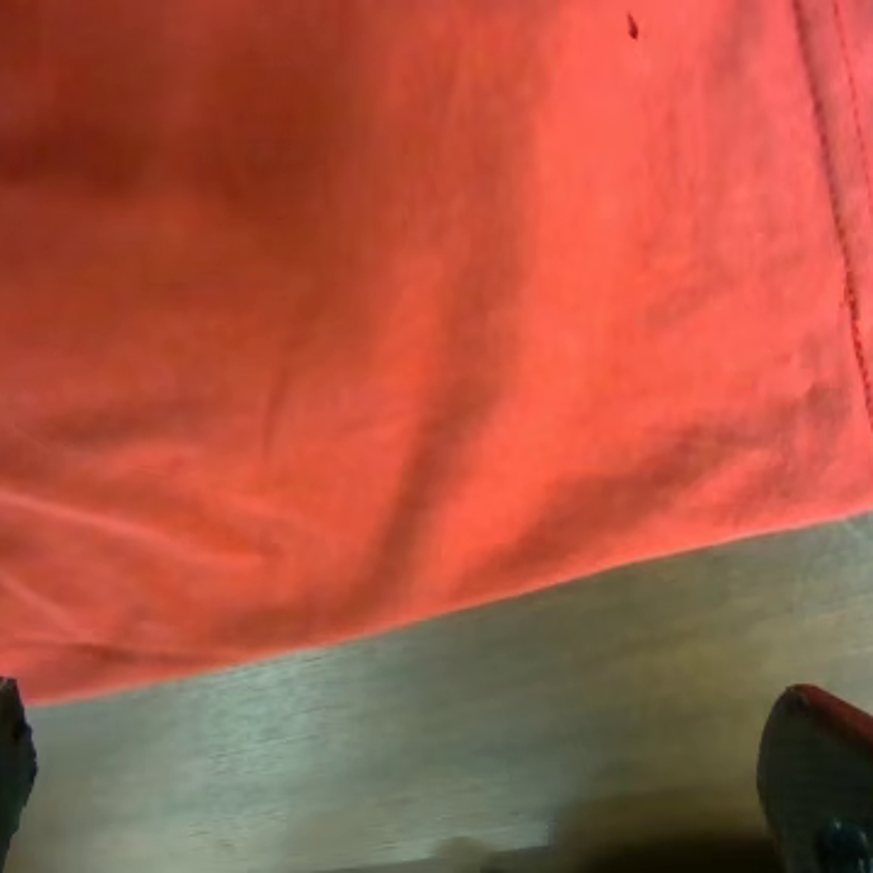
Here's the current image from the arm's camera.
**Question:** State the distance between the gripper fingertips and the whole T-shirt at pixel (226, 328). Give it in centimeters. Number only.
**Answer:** 13.2

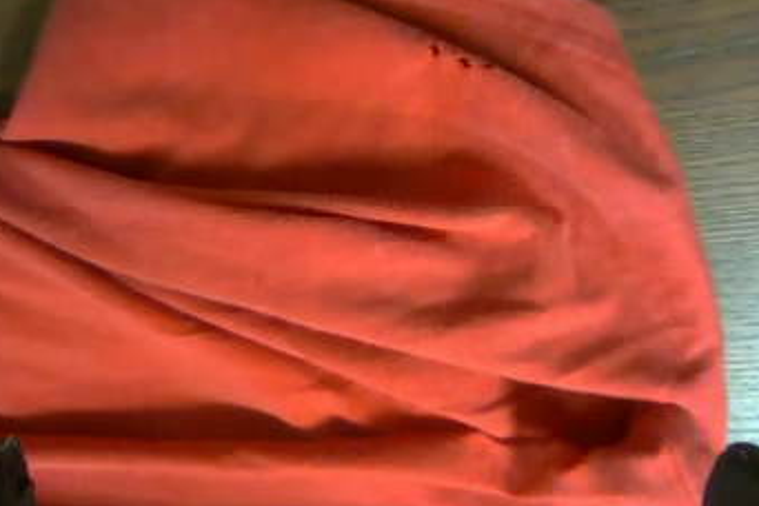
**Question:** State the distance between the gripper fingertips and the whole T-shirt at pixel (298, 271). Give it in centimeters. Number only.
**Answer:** 13.4

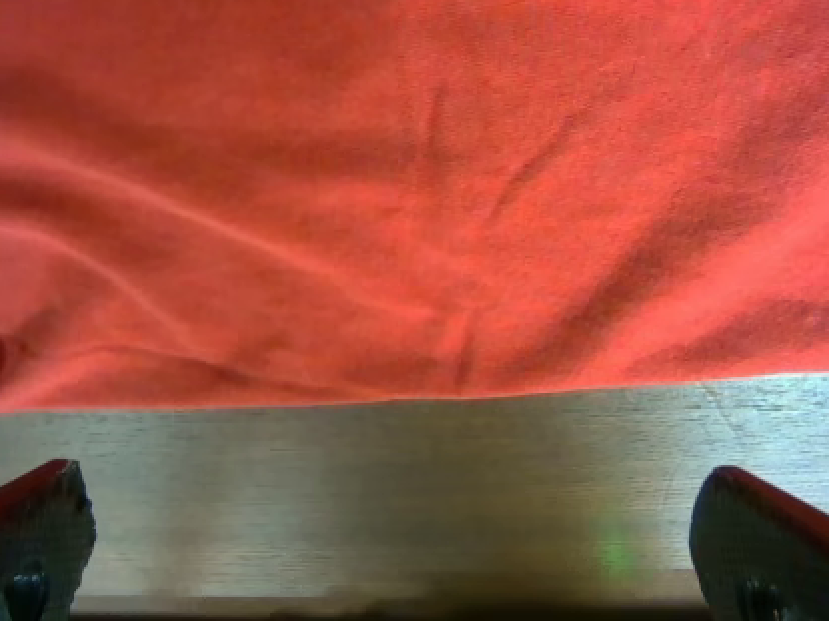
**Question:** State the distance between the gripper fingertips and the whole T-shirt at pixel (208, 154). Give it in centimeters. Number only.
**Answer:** 11.8

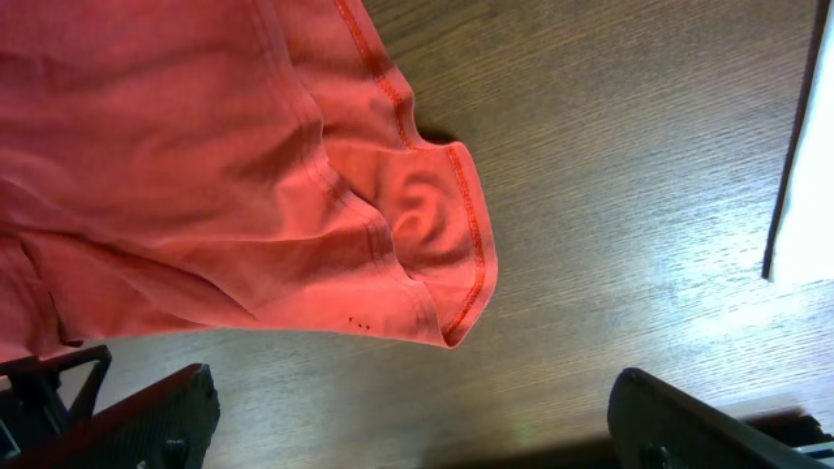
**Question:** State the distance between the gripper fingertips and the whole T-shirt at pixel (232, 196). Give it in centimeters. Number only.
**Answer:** 23.2

